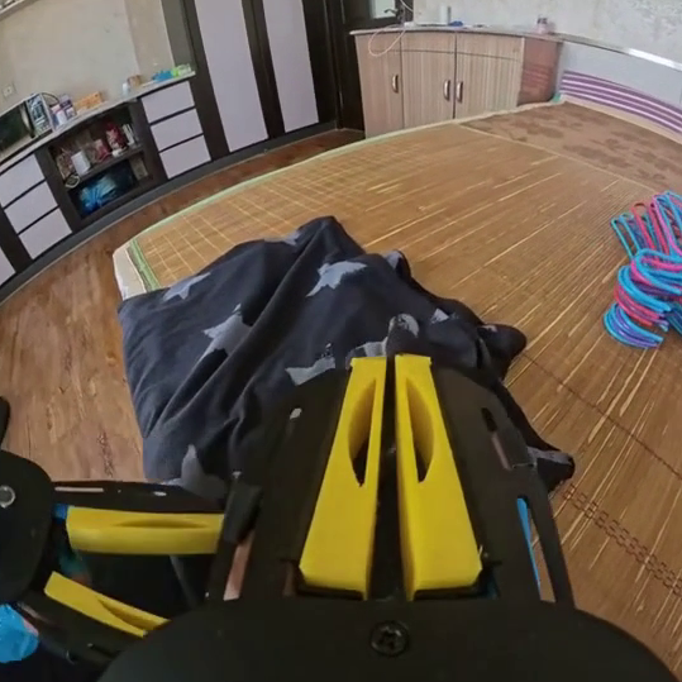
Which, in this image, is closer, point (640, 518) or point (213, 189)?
point (640, 518)

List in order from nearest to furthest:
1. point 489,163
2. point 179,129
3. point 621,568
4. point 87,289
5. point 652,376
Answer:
point 621,568
point 652,376
point 489,163
point 87,289
point 179,129

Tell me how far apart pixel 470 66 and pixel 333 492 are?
190.9 centimetres

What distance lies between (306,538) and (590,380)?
0.352 metres

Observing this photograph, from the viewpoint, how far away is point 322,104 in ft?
9.039

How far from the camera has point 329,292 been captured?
40.2 centimetres

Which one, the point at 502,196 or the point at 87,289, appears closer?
the point at 502,196

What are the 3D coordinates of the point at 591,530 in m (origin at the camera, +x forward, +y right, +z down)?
(0.207, 0.193, 0.148)

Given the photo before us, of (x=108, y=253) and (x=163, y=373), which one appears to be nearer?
(x=163, y=373)

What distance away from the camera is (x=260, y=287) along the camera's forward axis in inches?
17.04

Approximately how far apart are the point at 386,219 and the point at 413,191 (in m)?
0.124

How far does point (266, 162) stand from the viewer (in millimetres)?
2601

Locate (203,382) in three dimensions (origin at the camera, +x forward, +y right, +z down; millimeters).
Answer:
(333, -135, 39)

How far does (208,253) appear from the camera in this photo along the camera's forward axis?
22.29 inches

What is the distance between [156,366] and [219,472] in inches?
6.45

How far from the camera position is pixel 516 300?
392 mm

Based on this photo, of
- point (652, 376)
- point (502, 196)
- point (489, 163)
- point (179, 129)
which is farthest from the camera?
point (179, 129)

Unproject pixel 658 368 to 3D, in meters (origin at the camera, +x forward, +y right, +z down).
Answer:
(0.294, 0.352, 0.026)

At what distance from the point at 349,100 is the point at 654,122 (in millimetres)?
2381

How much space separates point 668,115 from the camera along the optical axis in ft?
3.091

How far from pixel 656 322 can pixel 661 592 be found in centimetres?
26.4

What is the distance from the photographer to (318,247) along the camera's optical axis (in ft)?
1.602

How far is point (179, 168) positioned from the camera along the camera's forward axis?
2.440 m
